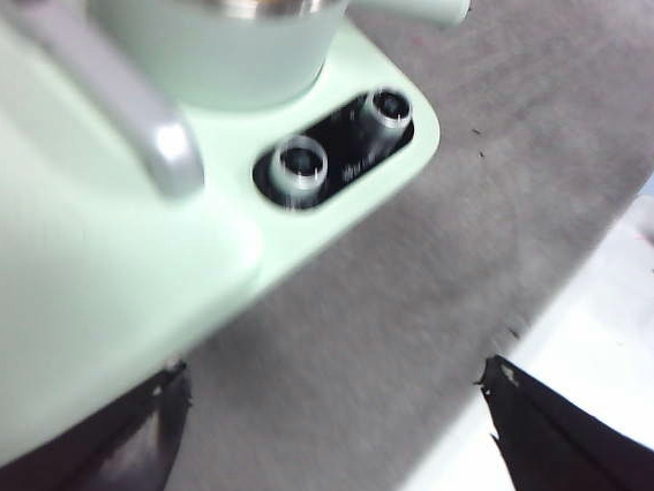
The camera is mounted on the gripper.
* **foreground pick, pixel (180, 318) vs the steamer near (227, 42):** pixel (180, 318)
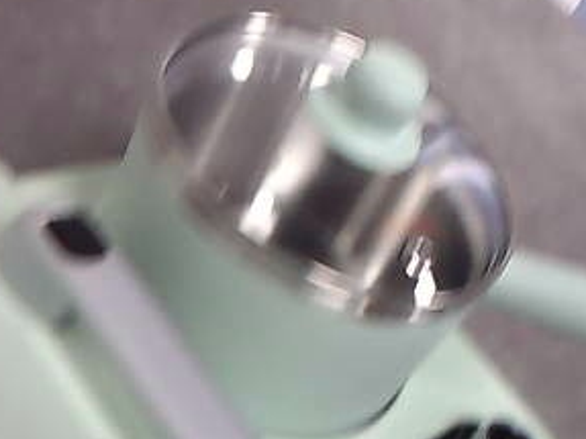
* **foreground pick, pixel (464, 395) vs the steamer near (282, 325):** the steamer near (282, 325)
